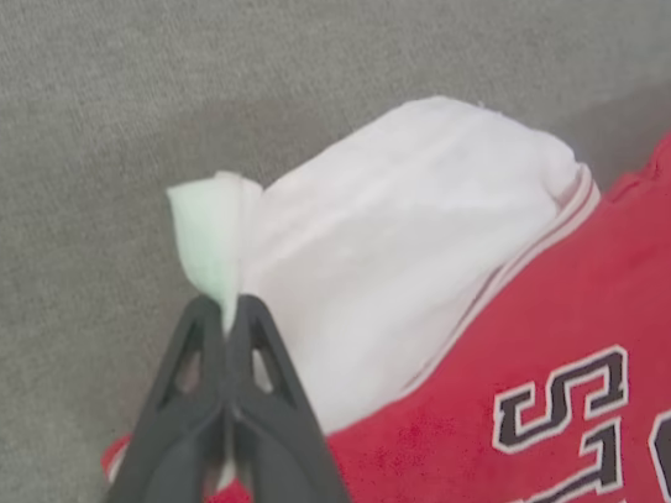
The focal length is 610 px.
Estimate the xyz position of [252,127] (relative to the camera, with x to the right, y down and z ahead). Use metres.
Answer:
(-0.036, -0.054, 0.263)

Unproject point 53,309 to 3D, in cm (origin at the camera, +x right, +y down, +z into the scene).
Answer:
(-10.6, 2.3, 21.9)

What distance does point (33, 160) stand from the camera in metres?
0.227

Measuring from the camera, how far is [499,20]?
12.62 inches

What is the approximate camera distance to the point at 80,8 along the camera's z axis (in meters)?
0.249

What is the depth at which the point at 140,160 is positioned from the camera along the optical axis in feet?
0.793

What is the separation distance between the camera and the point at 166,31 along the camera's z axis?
25.9 centimetres

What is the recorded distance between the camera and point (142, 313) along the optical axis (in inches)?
9.04

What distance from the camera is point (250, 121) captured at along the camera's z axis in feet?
0.863

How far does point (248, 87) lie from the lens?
0.267m

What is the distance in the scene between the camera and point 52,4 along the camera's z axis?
0.245 metres

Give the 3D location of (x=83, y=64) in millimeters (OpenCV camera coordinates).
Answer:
(-108, -80, 243)
